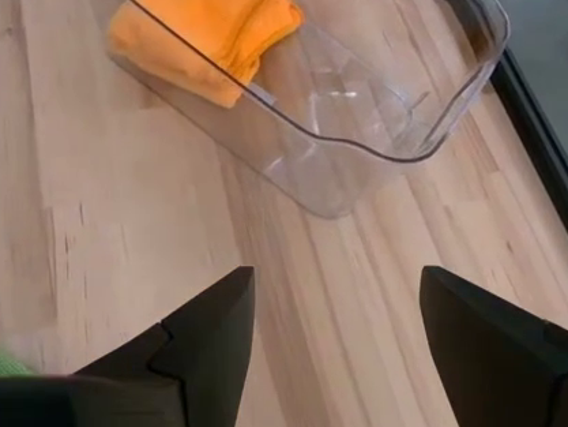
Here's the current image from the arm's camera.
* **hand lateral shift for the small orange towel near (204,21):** left 7.9 cm
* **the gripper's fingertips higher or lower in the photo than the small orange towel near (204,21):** lower
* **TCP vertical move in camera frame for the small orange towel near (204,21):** up
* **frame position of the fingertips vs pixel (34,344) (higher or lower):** higher
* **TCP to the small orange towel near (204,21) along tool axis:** 24.0 cm
